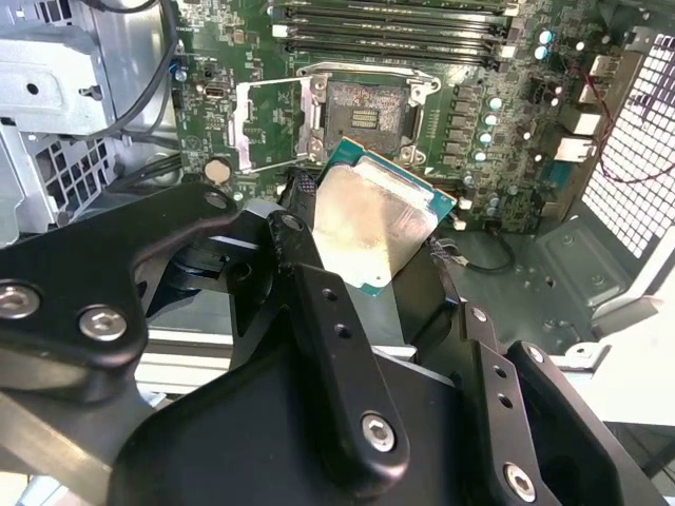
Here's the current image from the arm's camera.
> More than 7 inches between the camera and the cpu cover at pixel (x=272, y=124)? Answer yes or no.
yes
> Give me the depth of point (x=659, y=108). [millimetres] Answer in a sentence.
The camera sees point (x=659, y=108) at a depth of 238 millimetres.
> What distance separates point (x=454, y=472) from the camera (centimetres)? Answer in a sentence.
From the viewpoint of this photo, point (x=454, y=472) is 7.0 centimetres away.
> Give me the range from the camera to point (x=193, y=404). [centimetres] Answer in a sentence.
The distance between the lens and point (x=193, y=404) is 6.1 centimetres.
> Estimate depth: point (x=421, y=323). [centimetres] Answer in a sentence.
Point (x=421, y=323) has a depth from the camera of 13.0 centimetres.
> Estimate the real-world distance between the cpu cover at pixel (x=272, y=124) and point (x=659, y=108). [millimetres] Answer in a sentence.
The Euclidean distance from the cpu cover at pixel (x=272, y=124) to point (x=659, y=108) measures 247 millimetres.
